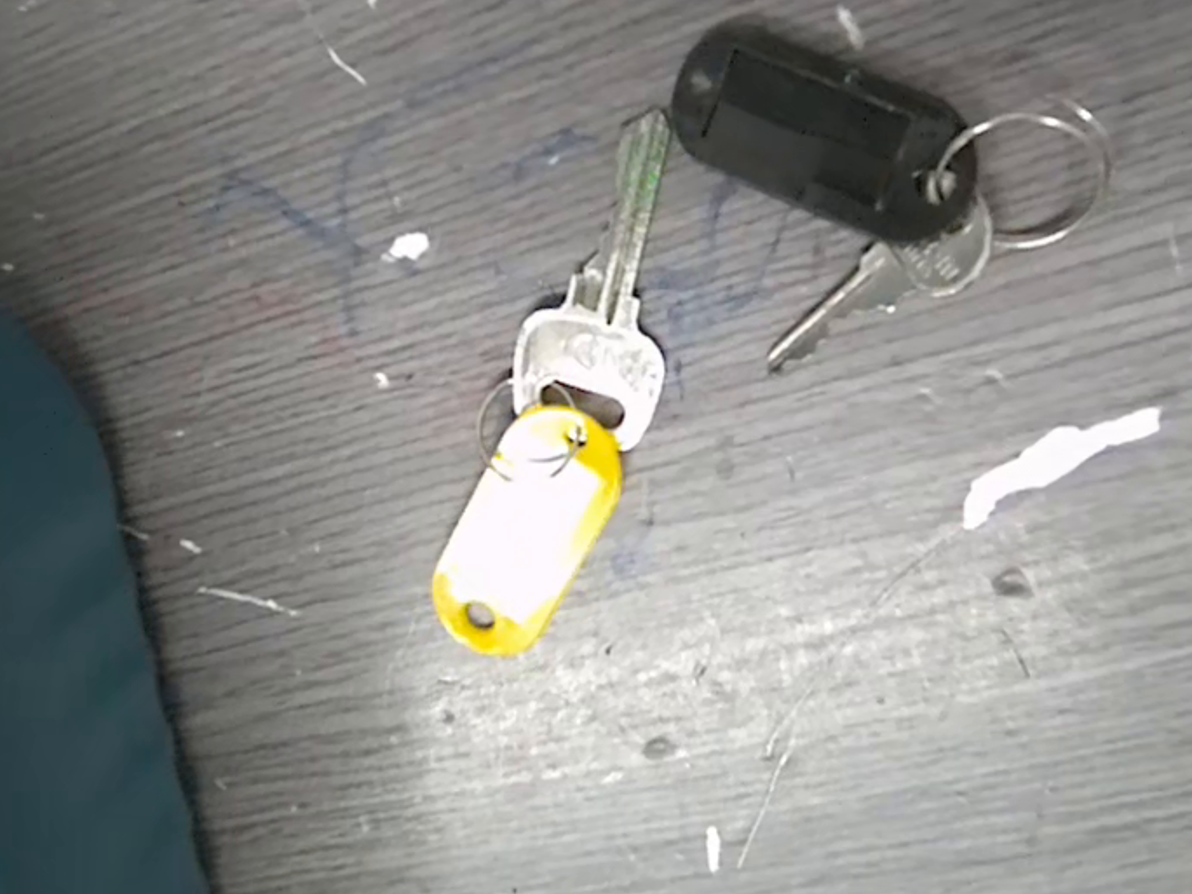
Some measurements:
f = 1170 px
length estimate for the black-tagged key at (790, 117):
1.9 in
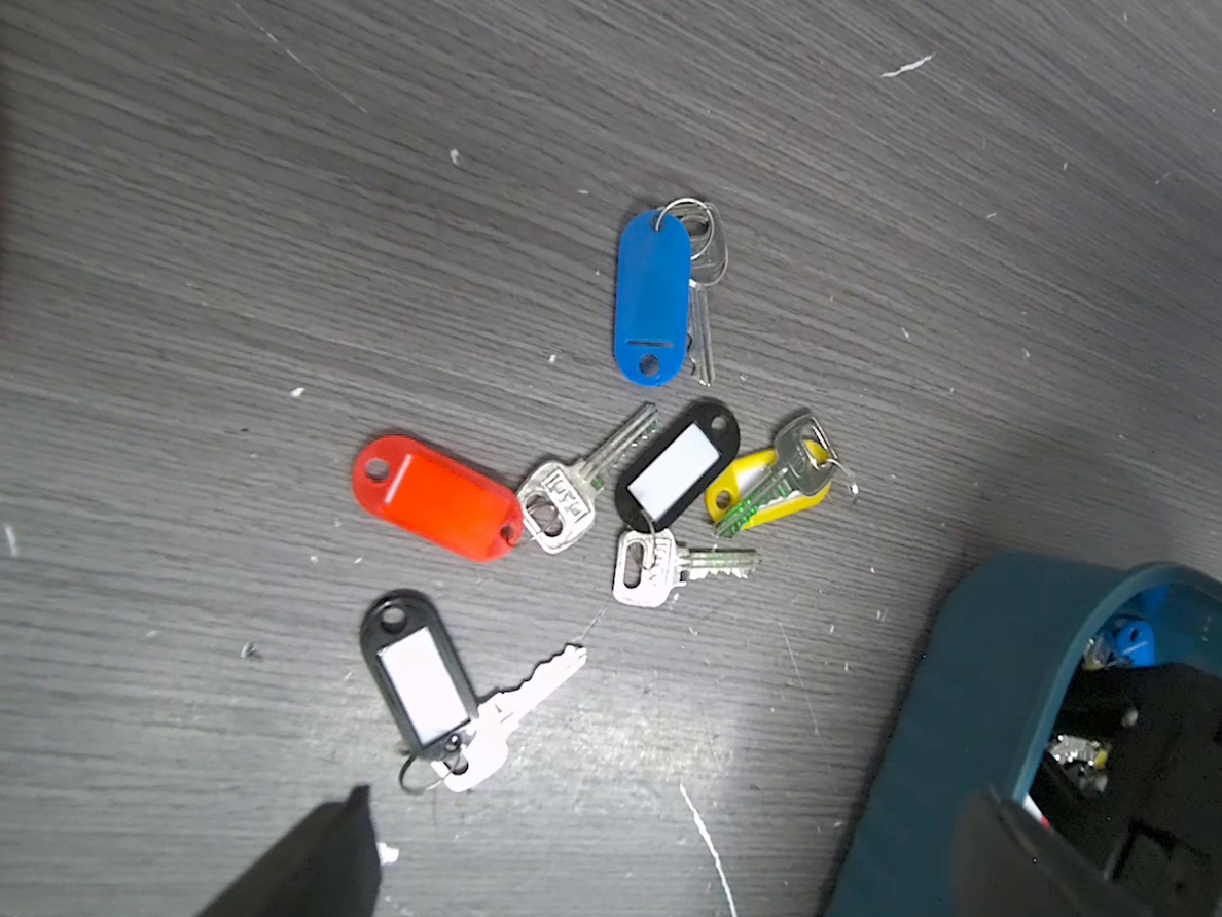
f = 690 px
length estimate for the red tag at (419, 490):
2.0 in
